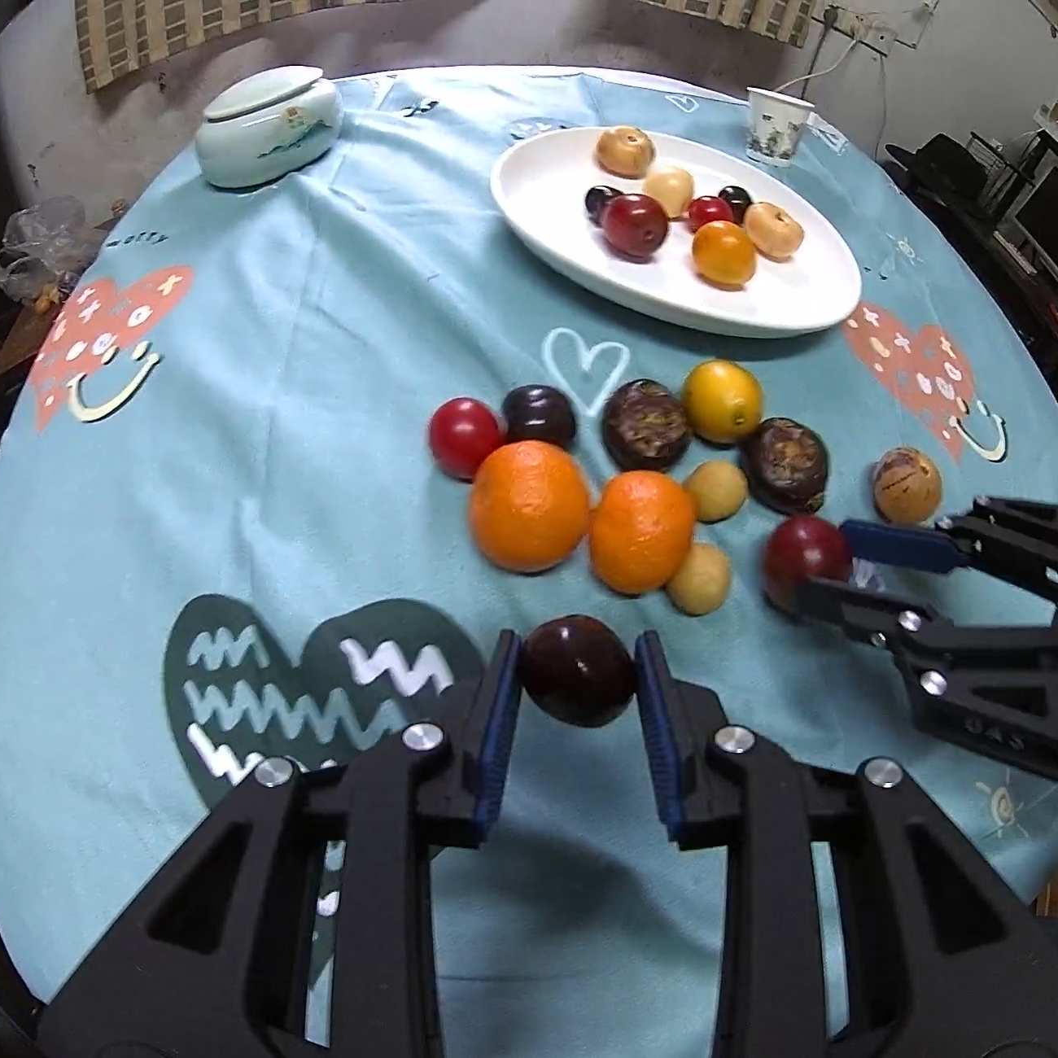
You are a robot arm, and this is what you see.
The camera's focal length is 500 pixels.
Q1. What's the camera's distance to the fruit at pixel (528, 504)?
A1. 16.3 cm.

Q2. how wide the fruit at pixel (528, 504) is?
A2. 4.2 cm.

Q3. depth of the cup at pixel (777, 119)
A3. 35.3 cm.

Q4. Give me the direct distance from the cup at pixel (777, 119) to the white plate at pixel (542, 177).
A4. 28.4 cm.

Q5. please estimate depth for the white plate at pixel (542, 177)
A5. 29.2 cm.

